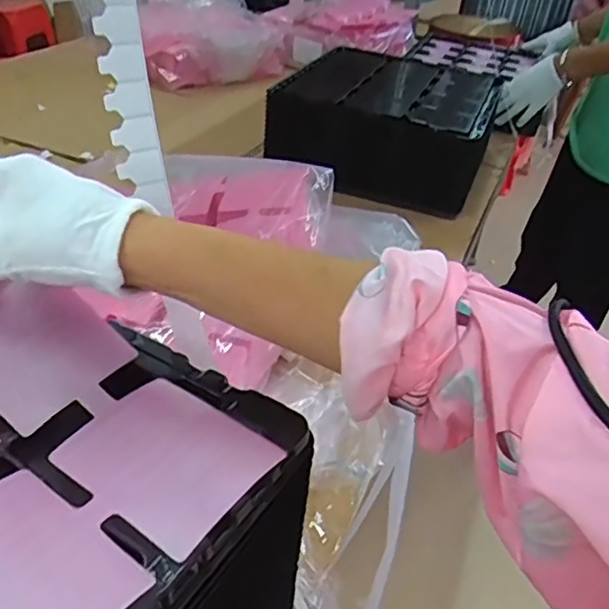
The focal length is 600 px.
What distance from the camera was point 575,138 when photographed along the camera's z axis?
4.352ft

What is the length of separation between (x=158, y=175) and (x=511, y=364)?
23.7 centimetres

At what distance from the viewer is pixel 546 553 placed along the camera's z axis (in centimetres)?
26.1

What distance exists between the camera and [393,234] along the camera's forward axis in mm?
640

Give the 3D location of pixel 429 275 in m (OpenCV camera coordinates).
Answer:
(0.059, -0.014, 0.286)

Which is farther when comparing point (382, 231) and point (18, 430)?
point (382, 231)

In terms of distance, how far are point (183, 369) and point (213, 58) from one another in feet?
3.987

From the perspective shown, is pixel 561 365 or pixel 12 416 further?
pixel 12 416

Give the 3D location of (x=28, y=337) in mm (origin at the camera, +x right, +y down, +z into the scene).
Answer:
(-152, 18, 333)

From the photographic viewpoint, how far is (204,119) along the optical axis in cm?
129.1

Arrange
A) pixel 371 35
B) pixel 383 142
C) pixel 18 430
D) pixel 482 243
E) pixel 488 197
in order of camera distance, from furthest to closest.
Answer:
1. pixel 482 243
2. pixel 371 35
3. pixel 488 197
4. pixel 383 142
5. pixel 18 430

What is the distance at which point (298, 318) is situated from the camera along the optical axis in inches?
11.98

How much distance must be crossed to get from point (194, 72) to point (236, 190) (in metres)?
0.829

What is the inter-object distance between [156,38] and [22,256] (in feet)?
3.908

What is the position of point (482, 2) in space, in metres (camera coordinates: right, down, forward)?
(0.519, -0.882, 1.763)

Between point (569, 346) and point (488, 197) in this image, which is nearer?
point (569, 346)

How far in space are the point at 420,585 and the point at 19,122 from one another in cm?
114.1

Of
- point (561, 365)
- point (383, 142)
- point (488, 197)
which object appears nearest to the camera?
point (561, 365)

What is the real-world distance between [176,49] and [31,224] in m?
1.189

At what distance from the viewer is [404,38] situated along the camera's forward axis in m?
1.531

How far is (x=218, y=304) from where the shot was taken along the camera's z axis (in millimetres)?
306

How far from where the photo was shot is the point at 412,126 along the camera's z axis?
2.983ft

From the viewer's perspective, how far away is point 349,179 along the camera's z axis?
0.974 meters
